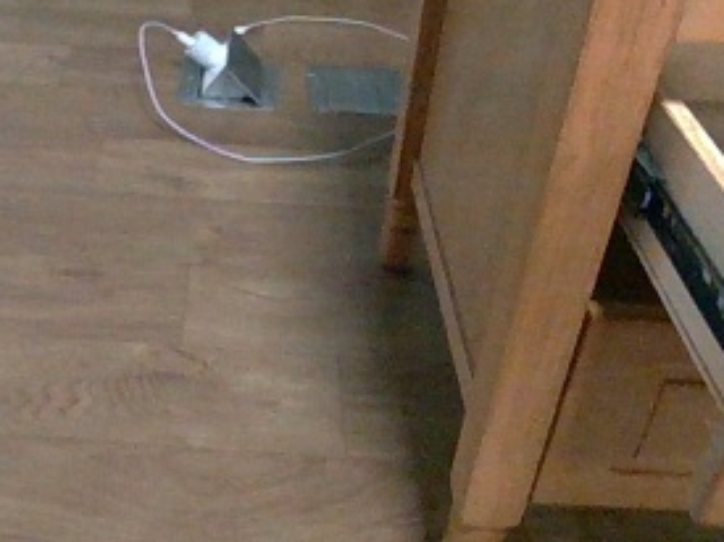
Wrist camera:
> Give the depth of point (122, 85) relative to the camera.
approximately 1.251 m
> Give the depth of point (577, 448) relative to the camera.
approximately 0.631 m
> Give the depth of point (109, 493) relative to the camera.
approximately 0.765 m
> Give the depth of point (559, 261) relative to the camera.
approximately 0.536 m
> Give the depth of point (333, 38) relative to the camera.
approximately 1.428 m
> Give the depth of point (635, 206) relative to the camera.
approximately 0.516 m
